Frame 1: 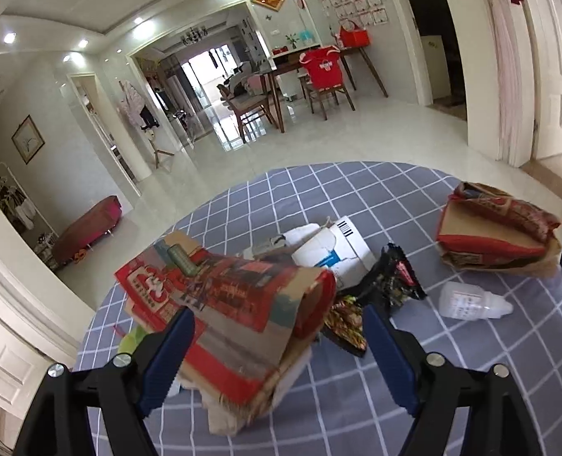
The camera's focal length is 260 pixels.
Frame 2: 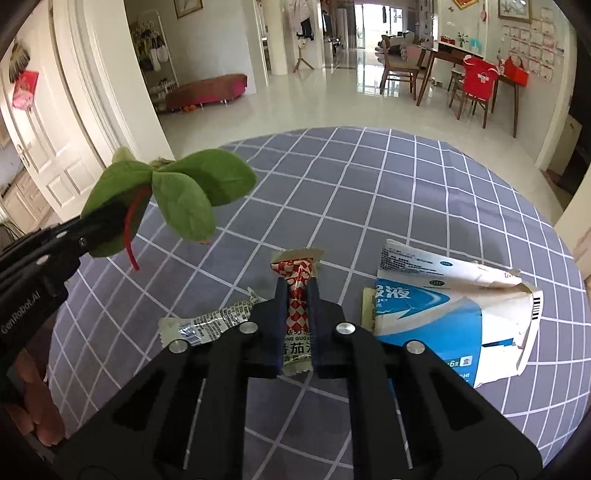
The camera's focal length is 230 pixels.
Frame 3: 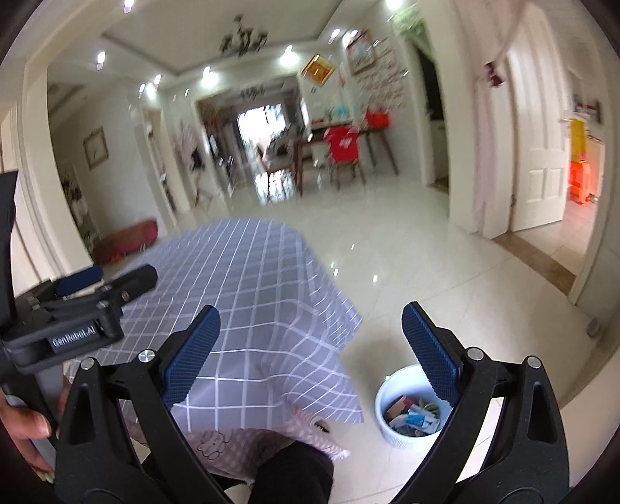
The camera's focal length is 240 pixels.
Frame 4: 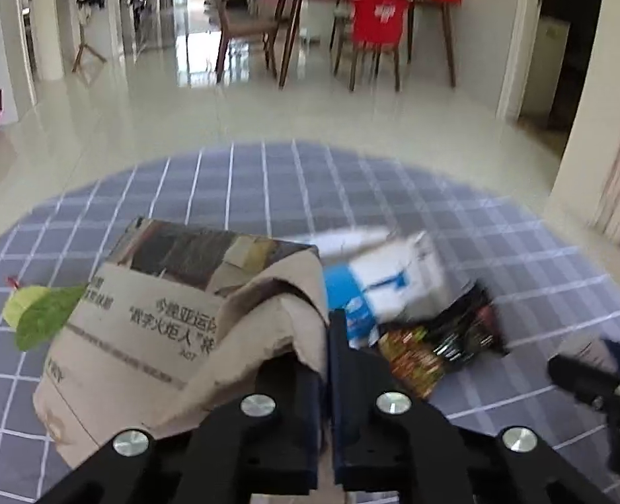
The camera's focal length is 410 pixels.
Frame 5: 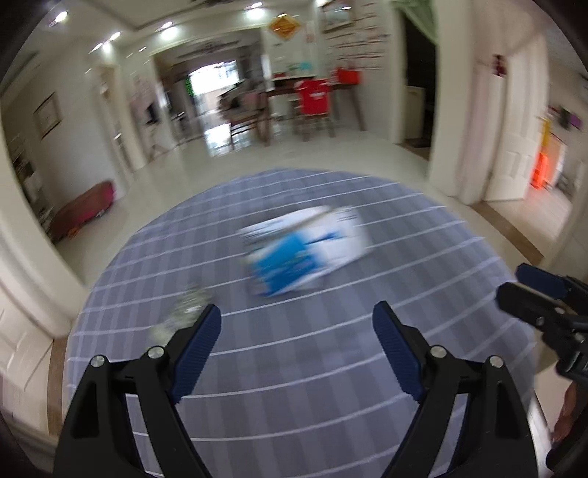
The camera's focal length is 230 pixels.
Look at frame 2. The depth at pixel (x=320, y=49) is 3.01 metres.
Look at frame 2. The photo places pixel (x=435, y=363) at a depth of 0.06 metres.
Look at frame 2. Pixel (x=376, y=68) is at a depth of 3.23 metres.
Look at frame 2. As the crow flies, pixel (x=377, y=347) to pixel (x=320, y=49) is 4.27 metres.
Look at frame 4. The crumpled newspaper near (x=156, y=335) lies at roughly 0.13 metres from the camera.
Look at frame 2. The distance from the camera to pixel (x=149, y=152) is 1.27 metres.
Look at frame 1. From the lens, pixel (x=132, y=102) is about 3.05 metres away.
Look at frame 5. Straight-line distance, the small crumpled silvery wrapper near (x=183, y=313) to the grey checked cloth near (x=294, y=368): 0.12 metres.
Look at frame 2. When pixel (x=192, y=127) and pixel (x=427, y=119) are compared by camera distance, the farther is pixel (x=192, y=127).
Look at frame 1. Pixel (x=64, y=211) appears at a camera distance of 2.32 metres.
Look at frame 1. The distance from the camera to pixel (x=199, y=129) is 4.19 metres.
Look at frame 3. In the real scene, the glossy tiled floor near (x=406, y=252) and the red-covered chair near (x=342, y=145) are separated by 1.69 metres, point to point.
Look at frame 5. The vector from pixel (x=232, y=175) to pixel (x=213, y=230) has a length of 1.92 metres.
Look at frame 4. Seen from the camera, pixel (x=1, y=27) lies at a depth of 1.82 metres.
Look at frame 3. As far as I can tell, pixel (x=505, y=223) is 1.34 metres from the camera.
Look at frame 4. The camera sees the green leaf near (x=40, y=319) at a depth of 0.22 metres.
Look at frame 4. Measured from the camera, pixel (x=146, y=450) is 0.07 metres away.
